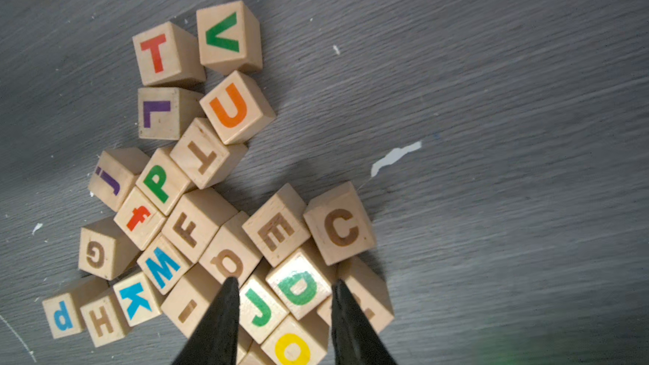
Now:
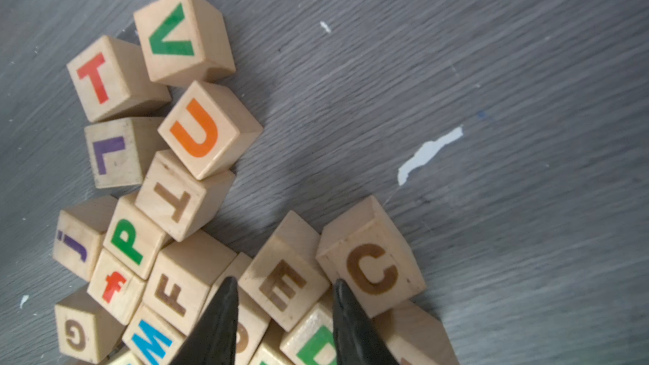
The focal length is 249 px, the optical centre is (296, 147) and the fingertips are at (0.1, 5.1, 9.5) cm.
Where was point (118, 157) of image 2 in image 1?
[163, 117]
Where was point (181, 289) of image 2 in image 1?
[196, 226]
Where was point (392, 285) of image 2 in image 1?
[353, 240]
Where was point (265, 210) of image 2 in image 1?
[266, 180]
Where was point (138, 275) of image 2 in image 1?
[162, 211]
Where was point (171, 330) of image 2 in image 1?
[181, 258]
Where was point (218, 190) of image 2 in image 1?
[235, 156]
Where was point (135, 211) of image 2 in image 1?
[168, 161]
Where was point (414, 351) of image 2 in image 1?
[362, 289]
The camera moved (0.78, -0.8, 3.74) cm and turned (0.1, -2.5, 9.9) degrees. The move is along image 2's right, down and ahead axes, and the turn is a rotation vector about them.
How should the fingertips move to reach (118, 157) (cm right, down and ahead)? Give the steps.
Match in image 1: (163, 117)
Lens distortion: small
With the camera's turn undone = (163, 117) rotated by (-0.1, 2.5, -9.9) degrees = (174, 140)
Parallax in x = 174 - 118 = 56 px
Pixels from centre = 174 - 296 = -122 px
Depth = (focal length * move right - pixels from centre * move ahead) / parallax = (249 * 0.78 - (-122) * 3.74) / 56 = (194.22 - (-456.28)) / 56 = 650.5 / 56 = 11.6 cm
Right of the camera = (x - centre x) * depth / focal length = (118 - 296) * 11.6 / 249 = -8.3 cm
Down from the camera = (y - centre y) * depth / focal length = (157 - 147) * 11.6 / 249 = 0.5 cm
Offset = (right, down, depth) - fingertips = (-8.3, 0.5, 11.6) - (0.1, 5.1, 9.5) = (-8.4, -4.6, 2.1) cm
Between the fingers? no
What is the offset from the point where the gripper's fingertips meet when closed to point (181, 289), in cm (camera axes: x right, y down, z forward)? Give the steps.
Match in image 1: (196, 226)
Lens distortion: small
With the camera's turn undone = (196, 226) rotated by (-0.1, 2.5, -9.9) degrees = (223, 240)
Parallax in y = 240 - 289 = -49 px
Pixels from centre = 240 - 147 = 93 px
Depth = (focal length * move down - pixels from centre * move ahead) / parallax = (249 * (-0.8) - 93 * 3.74) / (-49) = (-199.2 - 347.82) / (-49) = -547.02 / (-49) = 11.2 cm
Right of the camera: about -5.2 cm
Down from the camera: about 6.0 cm
Offset = (right, down, depth) - fingertips = (-5.2, 6.0, 11.2) - (0.1, 5.1, 9.5) = (-5.3, 0.9, 1.7) cm
Between the fingers? no
